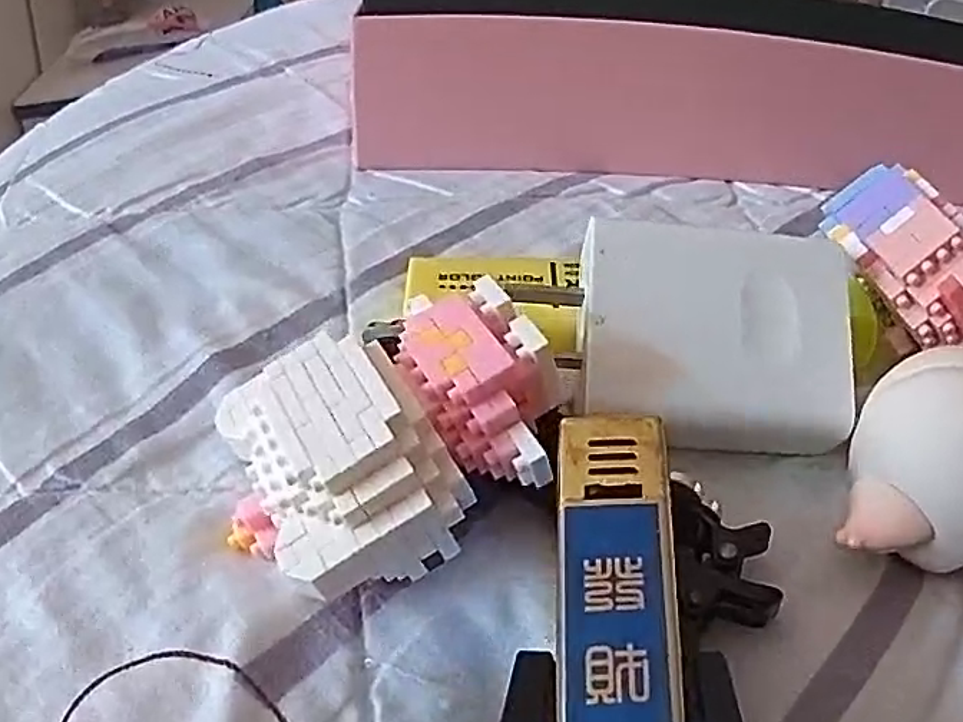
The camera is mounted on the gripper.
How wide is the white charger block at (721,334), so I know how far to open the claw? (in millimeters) 49 millimeters wide.
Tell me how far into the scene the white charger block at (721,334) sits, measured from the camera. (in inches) I'd estimate 6.1 inches.
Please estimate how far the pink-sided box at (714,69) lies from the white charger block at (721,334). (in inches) About 4.4 inches apart.
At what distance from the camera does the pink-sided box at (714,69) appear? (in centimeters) It's about 22.6 centimeters away.
